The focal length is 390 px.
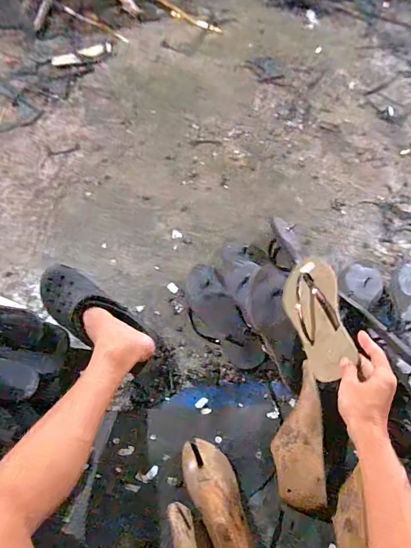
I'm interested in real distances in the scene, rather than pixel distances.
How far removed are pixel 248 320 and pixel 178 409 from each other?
22.6 centimetres

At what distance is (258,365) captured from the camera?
0.73 metres

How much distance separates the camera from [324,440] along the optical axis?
0.58 m

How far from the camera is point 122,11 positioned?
135.5cm

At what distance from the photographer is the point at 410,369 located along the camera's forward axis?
24.61 inches

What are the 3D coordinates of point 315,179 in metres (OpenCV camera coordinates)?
(0.279, -0.226, 1.013)

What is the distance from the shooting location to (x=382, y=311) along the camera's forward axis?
29.50 inches

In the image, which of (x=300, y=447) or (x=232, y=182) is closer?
(x=300, y=447)

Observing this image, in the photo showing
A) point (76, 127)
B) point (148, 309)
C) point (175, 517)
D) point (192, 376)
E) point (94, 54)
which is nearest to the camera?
point (175, 517)

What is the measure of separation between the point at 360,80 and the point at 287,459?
1076 millimetres

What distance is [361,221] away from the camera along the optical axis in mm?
936

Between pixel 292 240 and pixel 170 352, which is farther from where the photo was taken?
pixel 292 240

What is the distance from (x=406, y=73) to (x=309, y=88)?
0.29m

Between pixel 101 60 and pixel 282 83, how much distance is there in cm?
51.6

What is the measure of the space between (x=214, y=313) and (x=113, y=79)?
0.79 meters

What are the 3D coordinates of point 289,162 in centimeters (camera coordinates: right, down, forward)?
(21.9, -27.0, 104.3)

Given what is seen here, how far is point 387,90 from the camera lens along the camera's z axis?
1.17 m

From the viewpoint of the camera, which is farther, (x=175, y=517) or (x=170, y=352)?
(x=170, y=352)

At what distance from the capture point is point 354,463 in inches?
21.52

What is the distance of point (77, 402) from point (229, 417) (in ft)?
0.86

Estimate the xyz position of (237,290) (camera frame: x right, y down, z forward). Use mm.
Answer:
(70, 40, 841)

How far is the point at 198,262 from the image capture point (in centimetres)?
90.0

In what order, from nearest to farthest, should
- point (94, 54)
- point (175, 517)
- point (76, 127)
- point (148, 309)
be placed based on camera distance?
point (175, 517) < point (148, 309) < point (76, 127) < point (94, 54)
